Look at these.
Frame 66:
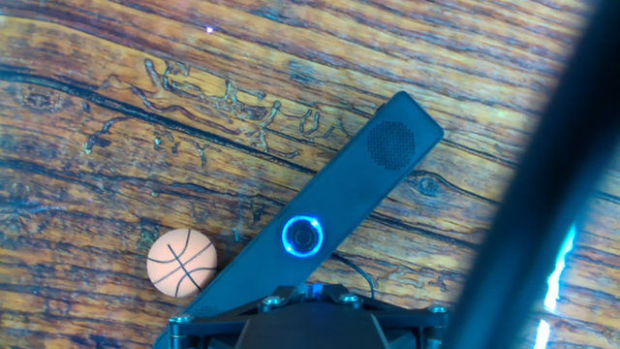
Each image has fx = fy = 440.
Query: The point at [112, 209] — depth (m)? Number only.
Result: 0.425
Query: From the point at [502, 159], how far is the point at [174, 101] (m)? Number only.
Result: 0.340
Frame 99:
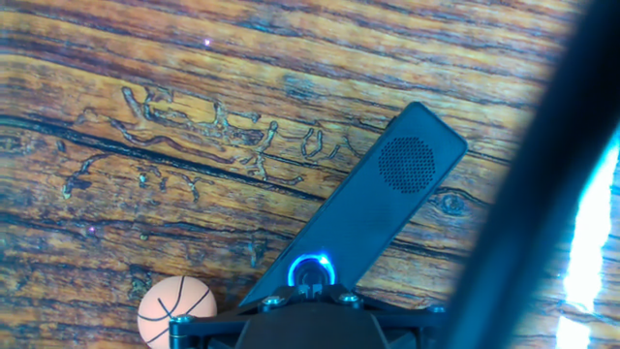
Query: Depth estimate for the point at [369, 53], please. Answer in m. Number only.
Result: 0.389
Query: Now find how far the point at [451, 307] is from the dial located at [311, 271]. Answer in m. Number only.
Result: 0.152
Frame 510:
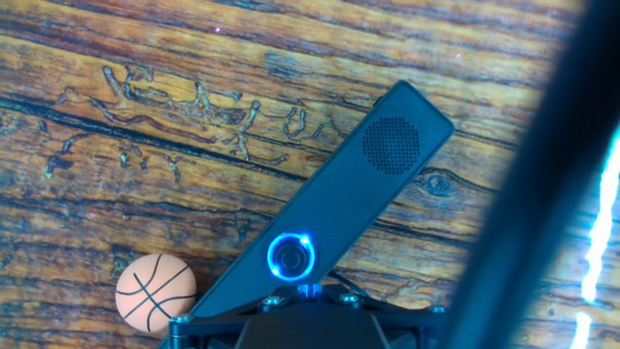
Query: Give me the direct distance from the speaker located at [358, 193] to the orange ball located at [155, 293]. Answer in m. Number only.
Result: 0.170
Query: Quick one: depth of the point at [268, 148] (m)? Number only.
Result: 0.385
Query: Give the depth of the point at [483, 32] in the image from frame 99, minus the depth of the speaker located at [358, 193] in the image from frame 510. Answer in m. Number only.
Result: 0.063
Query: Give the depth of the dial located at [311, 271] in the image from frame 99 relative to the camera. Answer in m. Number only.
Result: 0.336
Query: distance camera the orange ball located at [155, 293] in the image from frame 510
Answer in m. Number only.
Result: 0.327
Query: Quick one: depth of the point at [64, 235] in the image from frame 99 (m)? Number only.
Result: 0.375
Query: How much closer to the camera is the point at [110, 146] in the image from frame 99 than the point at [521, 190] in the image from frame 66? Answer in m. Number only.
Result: 0.092
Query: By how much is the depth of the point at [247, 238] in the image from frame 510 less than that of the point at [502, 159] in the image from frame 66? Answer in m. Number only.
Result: 0.077
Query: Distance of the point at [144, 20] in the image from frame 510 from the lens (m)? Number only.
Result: 0.374
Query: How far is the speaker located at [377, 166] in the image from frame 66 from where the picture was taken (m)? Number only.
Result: 0.393
